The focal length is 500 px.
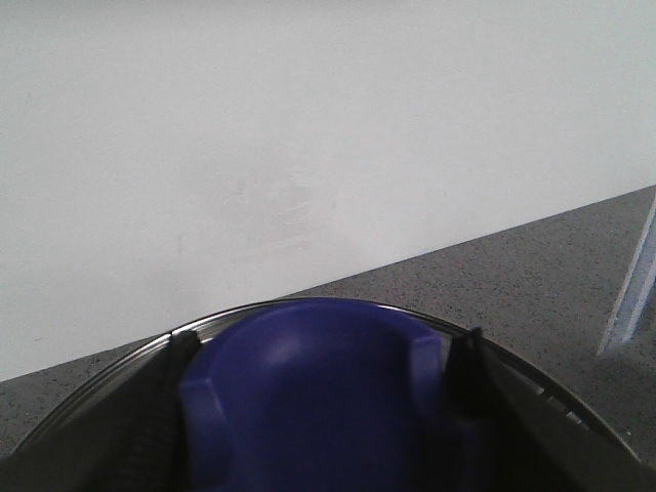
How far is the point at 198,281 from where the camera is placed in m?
0.380

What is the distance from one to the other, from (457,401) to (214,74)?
0.276m

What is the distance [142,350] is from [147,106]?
16.4 centimetres

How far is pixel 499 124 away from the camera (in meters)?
0.453

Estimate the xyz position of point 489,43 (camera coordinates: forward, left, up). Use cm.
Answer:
(41.1, -13.0, 14.7)

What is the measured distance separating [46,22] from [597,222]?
0.510 meters

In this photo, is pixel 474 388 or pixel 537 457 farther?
pixel 474 388

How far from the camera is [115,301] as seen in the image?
14.02 inches

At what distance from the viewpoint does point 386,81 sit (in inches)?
15.05

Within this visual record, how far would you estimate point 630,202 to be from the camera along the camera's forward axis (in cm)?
56.7

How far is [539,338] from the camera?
1.267ft

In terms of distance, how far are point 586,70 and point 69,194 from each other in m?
0.447

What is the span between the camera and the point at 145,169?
1.066 feet

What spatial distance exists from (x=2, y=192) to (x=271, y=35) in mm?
186

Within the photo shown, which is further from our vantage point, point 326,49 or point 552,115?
point 552,115

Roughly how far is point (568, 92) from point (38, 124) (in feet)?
1.425

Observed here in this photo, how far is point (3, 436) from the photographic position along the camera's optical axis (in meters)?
0.301

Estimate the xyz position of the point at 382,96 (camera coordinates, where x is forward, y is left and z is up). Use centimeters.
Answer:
(38.6, -4.1, 9.8)

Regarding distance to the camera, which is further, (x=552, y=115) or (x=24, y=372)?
(x=552, y=115)

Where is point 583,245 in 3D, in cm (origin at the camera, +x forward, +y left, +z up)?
(49.1, -24.6, -1.9)

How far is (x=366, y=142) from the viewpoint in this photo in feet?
1.300

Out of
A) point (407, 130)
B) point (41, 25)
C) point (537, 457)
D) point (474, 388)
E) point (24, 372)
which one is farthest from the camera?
point (407, 130)

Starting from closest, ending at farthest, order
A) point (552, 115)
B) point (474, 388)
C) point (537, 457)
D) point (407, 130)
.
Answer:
point (537, 457)
point (474, 388)
point (407, 130)
point (552, 115)
